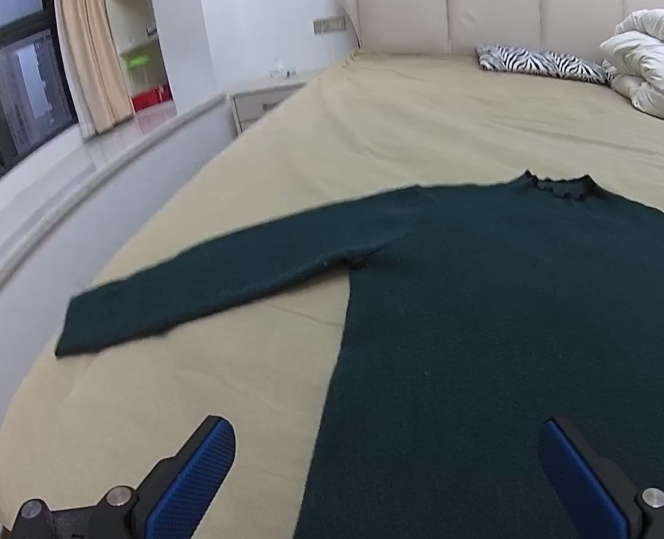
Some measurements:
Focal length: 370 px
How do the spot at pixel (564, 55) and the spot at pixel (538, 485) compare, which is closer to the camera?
spot at pixel (538, 485)

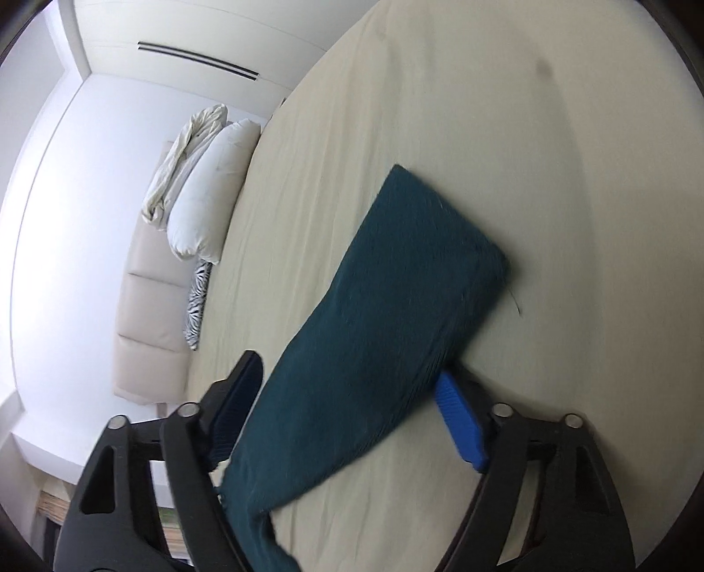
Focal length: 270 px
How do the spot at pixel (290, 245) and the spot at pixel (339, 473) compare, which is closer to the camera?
spot at pixel (339, 473)

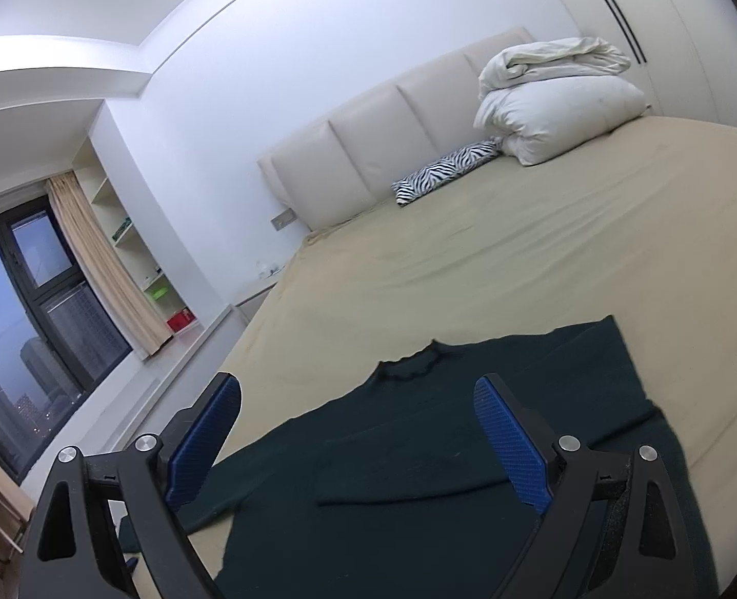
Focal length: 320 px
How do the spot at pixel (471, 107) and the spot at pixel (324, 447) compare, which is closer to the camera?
spot at pixel (324, 447)

